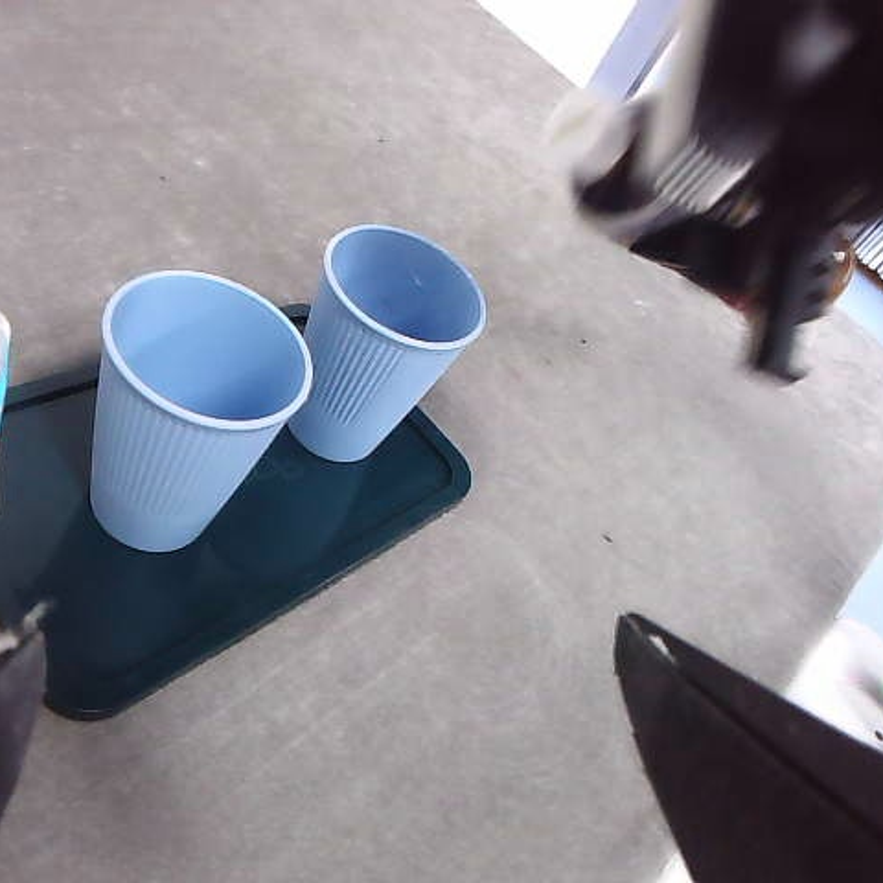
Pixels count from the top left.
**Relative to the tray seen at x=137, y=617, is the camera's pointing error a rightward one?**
Yes.

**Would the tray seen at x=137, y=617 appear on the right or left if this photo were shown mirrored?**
Right.

